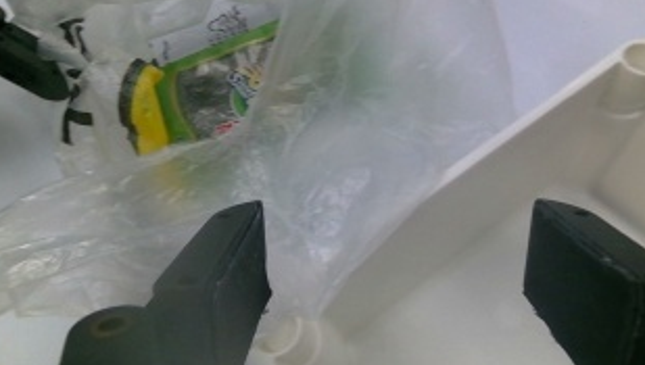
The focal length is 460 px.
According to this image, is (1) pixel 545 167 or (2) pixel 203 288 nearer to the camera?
(2) pixel 203 288

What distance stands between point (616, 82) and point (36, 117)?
34.7 centimetres

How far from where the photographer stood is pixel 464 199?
0.582 ft

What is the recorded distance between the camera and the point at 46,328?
0.804ft

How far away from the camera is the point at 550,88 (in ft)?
0.876

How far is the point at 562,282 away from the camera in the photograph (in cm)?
8.2

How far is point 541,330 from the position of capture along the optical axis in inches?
7.73

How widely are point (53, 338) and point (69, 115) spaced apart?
4.68 inches

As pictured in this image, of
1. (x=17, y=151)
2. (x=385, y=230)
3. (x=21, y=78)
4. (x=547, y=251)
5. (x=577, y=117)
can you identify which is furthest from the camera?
(x=17, y=151)

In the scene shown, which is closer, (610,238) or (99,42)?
(610,238)

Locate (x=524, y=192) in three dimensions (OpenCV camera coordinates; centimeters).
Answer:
(10.0, 0.5, 21.6)

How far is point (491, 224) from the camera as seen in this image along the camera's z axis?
218 mm

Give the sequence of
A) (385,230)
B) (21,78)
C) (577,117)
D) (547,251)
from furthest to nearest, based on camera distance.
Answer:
1. (21,78)
2. (577,117)
3. (385,230)
4. (547,251)

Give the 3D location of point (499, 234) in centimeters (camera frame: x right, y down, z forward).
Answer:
(9.0, 2.6, 22.2)

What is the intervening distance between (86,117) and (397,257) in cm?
18.3

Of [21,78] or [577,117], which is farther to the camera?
[21,78]

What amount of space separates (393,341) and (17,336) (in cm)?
19.7

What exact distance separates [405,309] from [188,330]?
0.531ft

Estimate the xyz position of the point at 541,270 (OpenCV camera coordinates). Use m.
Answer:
(0.045, 0.018, 0.089)

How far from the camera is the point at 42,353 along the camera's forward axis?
0.238 m

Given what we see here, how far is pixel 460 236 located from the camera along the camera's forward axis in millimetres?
204

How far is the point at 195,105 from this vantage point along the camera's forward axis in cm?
27.1

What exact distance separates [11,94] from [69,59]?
125mm
